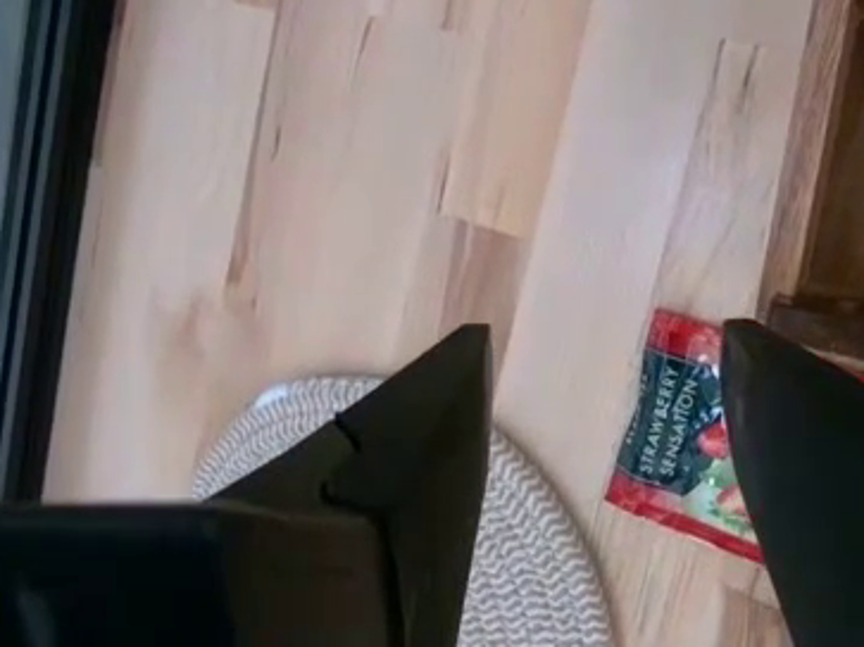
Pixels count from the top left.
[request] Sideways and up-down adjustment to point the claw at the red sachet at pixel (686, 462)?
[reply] Right: 3.5 cm, then down: 9.5 cm
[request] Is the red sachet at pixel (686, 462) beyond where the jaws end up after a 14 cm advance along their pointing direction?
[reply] No
